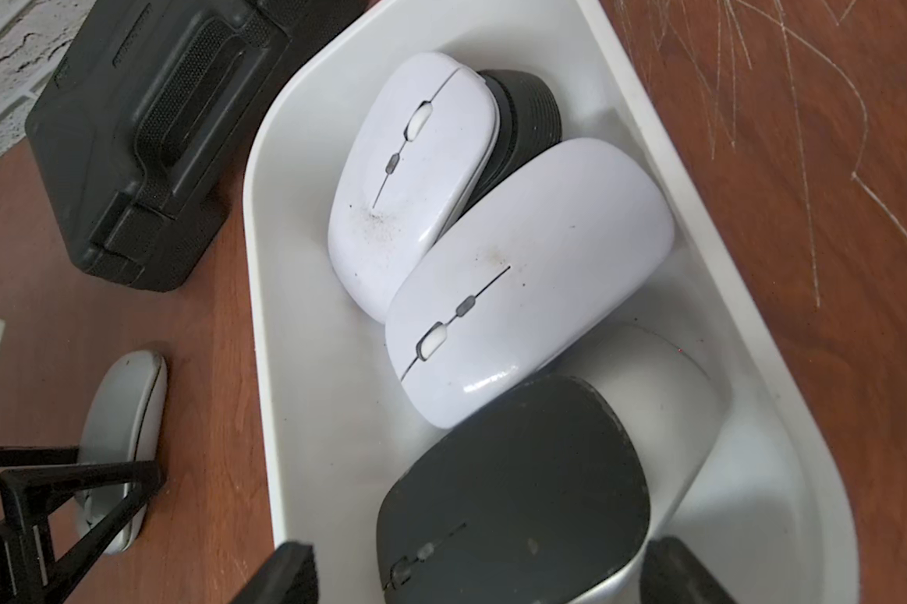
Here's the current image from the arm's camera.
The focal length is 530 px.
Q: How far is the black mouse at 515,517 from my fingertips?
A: 2.3 inches.
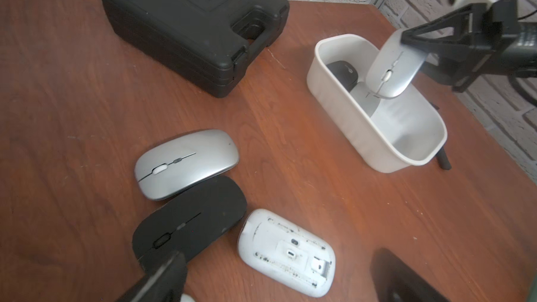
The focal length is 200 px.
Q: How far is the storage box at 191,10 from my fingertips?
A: 12.3 inches.
